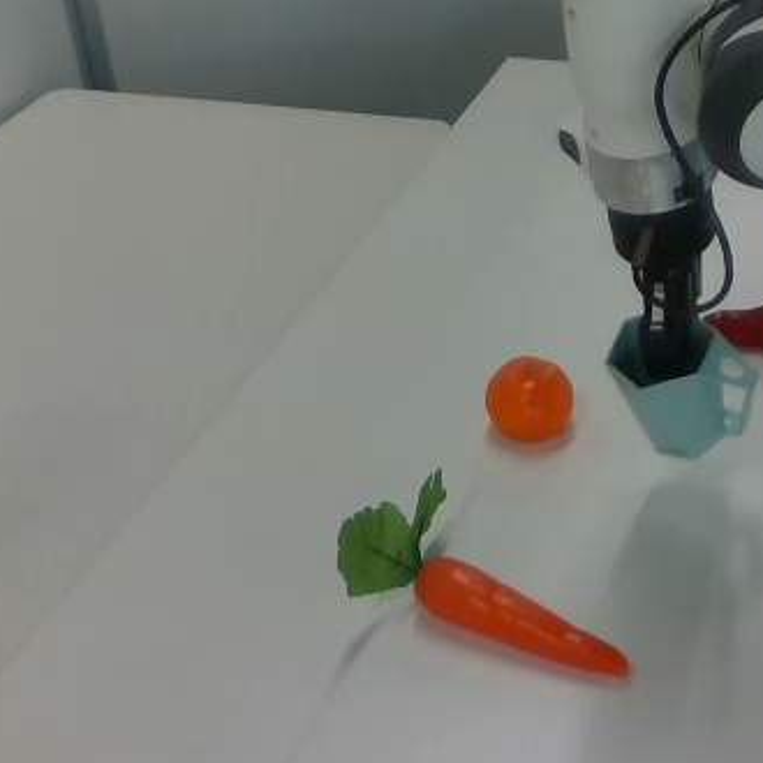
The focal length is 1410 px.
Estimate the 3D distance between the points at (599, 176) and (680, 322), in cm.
14.9
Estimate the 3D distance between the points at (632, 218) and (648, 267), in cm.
4.1
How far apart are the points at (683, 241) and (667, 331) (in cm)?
6.6
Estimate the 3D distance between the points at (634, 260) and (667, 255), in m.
0.025
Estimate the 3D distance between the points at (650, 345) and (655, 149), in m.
0.167
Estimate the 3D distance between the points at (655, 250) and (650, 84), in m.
0.138
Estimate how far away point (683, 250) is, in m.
0.987
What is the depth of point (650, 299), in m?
1.017
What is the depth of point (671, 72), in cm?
88.3
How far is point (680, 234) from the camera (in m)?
0.977
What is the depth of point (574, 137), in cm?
99.0
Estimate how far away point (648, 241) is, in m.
0.982
